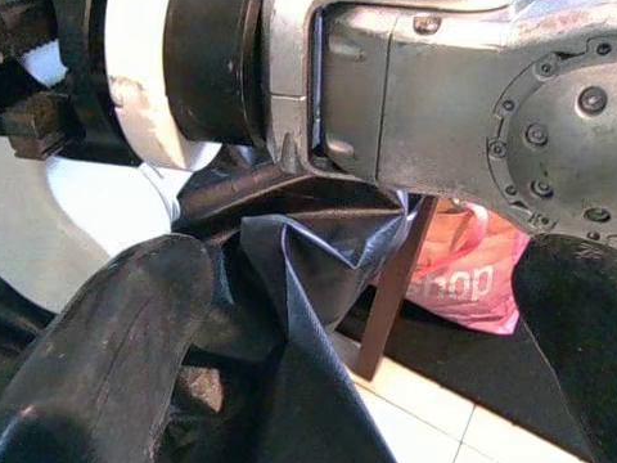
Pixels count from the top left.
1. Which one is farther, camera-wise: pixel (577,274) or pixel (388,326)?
Pixel (388,326)
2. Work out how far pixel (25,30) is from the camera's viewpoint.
11.0 cm
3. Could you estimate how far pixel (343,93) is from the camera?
12.0 cm
